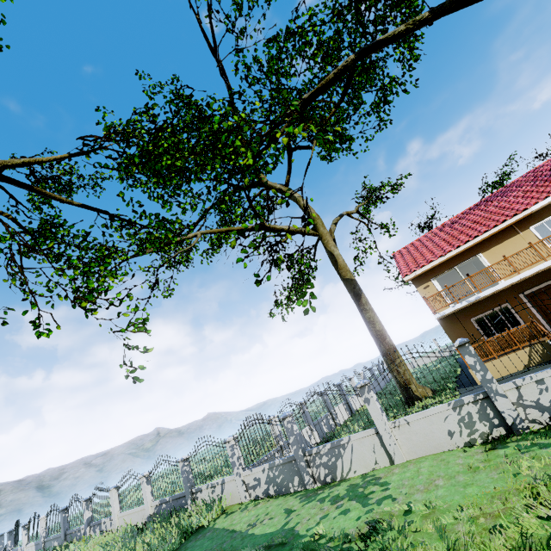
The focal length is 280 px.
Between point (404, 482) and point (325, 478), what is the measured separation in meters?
3.52

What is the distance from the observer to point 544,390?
671 cm

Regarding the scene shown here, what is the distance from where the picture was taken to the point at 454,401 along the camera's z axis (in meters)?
7.63

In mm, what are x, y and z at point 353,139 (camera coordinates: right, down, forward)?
(5652, -9899, 19984)

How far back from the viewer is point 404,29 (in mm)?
6414

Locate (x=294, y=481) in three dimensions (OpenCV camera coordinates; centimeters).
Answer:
(66, 736, 983)

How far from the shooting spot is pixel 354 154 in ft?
68.6

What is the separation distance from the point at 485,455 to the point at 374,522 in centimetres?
296

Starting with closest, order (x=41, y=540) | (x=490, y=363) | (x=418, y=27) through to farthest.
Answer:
(x=418, y=27)
(x=490, y=363)
(x=41, y=540)

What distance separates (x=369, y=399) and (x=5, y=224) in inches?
485

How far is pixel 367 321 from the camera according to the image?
1708 cm

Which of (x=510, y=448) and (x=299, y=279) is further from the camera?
(x=299, y=279)

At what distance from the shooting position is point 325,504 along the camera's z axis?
733 centimetres

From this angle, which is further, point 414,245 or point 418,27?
point 414,245

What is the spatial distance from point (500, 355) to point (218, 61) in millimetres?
24050

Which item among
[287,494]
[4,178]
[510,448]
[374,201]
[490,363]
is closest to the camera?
[510,448]

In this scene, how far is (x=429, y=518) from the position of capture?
4.88 metres

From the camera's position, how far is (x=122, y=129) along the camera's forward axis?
9.83 metres

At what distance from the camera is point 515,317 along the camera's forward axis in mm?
14922

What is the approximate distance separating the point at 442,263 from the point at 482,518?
1549cm

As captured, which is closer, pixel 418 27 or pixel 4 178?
pixel 418 27

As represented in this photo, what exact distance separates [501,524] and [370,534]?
7.43 feet

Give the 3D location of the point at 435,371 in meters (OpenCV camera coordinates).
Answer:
(12.87, 7.74, 22.20)
